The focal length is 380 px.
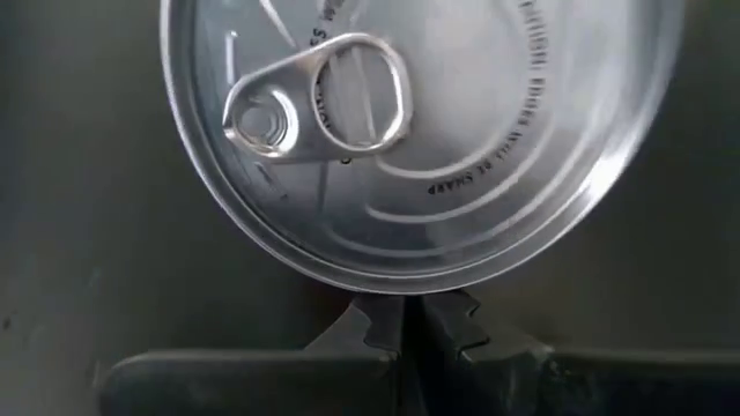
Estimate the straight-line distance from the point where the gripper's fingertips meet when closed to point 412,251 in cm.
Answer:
2.8

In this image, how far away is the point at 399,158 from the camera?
0.262 ft

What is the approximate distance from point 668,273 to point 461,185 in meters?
0.06

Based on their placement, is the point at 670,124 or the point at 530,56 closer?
the point at 530,56

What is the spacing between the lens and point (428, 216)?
0.271 ft

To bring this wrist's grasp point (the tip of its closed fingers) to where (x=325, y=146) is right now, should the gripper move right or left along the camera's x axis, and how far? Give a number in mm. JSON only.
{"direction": "left", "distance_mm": 19}

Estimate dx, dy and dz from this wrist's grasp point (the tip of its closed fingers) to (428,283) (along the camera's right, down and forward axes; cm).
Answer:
(0.2, -0.3, -2.6)

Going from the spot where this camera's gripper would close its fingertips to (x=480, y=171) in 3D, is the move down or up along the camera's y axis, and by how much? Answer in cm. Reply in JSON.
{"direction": "up", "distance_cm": 2.8}

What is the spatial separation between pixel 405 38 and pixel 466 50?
0.01m

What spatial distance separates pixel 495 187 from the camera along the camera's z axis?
8.2 centimetres

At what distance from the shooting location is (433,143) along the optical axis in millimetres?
80

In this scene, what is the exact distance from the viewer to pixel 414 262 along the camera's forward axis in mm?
83

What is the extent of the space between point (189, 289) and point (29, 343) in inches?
1.52

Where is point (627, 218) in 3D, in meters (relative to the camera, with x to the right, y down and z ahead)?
(0.063, 0.002, 0.092)

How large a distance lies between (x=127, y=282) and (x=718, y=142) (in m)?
0.15

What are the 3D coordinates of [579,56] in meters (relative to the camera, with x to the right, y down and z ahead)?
(0.044, -0.033, 0.078)

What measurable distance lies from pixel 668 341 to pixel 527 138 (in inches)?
2.39

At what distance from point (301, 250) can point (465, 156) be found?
4.1 cm

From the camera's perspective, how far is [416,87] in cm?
7.8

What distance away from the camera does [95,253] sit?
0.09 metres

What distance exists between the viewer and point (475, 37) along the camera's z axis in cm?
7.7

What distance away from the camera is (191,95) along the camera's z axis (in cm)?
8.0

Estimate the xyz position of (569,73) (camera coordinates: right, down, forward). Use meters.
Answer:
(0.042, -0.029, 0.079)
